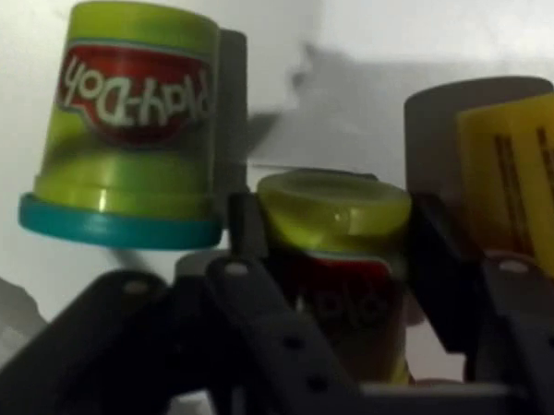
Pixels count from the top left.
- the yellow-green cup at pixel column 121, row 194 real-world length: 6cm.
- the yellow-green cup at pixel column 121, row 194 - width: 4cm.
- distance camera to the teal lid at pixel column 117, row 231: 15cm.
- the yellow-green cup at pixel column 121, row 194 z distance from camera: 15cm.
